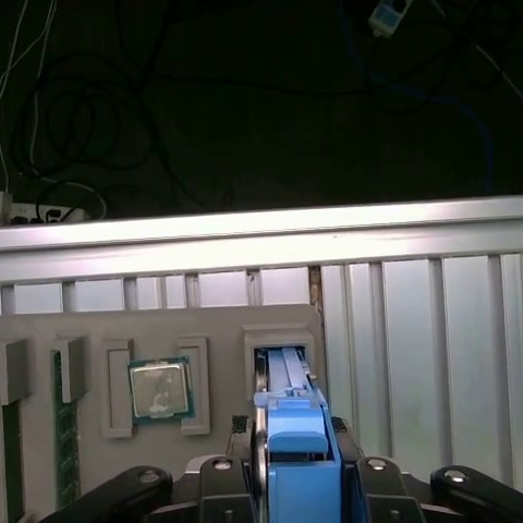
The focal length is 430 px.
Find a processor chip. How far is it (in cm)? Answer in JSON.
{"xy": [161, 391], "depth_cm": 26.1}
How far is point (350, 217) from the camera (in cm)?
28.2
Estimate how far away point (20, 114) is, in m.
1.12
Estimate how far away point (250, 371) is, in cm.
24.5
